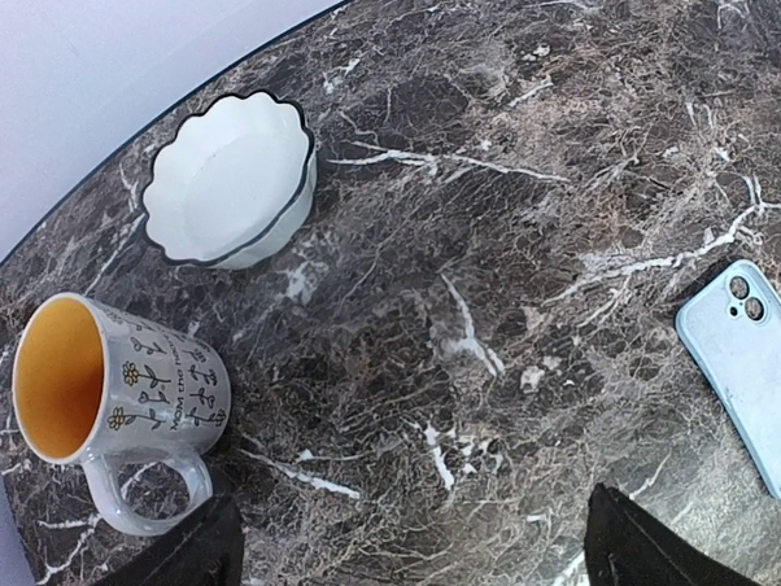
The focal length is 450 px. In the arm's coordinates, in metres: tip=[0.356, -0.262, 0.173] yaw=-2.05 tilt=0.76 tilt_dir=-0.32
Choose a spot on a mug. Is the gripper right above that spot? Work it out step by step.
Mug: at (123, 394)
Where the gripper would land: (455, 469)
Gap right in the picture ≈ -0.141 m
Gap up in the picture ≈ 0.033 m
Picture right, in the arm's axes = (cos(yaw), sin(yaw)) = (cos(-2.05), sin(-2.05)) = (-0.461, -0.887)
Picture up, in the arm's axes = (-sin(yaw), cos(yaw)) = (0.887, -0.461)
Move = gap right * picture right + gap up * picture up = -0.141 * (-0.461, -0.887) + 0.033 * (0.887, -0.461) = (0.094, 0.110) m
Goal = tip + move = (0.356, -0.262) + (0.094, 0.110) = (0.450, -0.152) m
Distance to move = sqrt(0.094^2 + 0.110^2) = 0.145 m
Lined up (within 0.02 m)? 0.145 >= 0.02, so no
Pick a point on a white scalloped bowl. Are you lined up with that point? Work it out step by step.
White scalloped bowl: at (231, 180)
Where the gripper would land: (455, 469)
Gap right in the picture ≈ -0.158 m
Gap up in the picture ≈ 0.203 m
Picture right, in the arm's axes = (cos(yaw), sin(yaw)) = (cos(-2.05), sin(-2.05)) = (-0.461, -0.887)
Picture up, in the arm's axes = (-sin(yaw), cos(yaw)) = (0.887, -0.461)
Move = gap right * picture right + gap up * picture up = -0.158 * (-0.461, -0.887) + 0.203 * (0.887, -0.461) = (0.253, 0.047) m
Goal = tip + move = (0.356, -0.262) + (0.253, 0.047) = (0.609, -0.215) m
Distance to move = sqrt(0.253^2 + 0.047^2) = 0.257 m
Lined up (within 0.02 m)? 0.257 >= 0.02, so no
